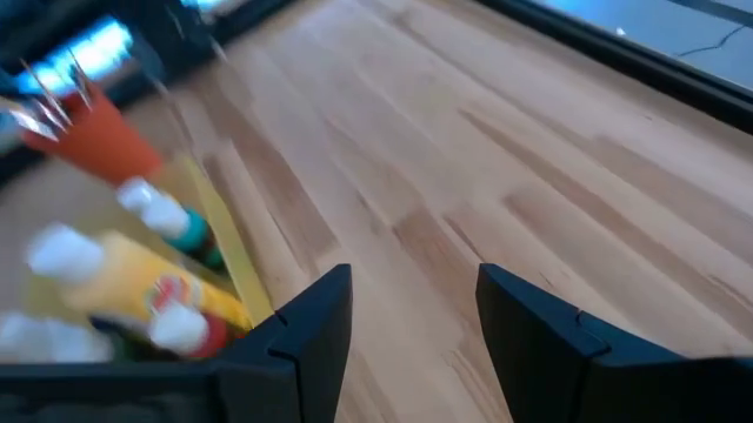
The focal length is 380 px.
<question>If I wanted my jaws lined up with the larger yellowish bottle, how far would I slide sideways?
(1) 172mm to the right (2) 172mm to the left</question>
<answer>(2)</answer>
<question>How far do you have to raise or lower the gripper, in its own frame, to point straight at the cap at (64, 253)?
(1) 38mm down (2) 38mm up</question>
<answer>(1)</answer>
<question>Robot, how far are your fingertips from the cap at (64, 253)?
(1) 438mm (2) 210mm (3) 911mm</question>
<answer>(2)</answer>
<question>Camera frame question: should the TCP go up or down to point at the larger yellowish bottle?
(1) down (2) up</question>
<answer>(1)</answer>
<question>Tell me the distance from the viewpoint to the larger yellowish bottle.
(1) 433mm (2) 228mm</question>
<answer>(2)</answer>
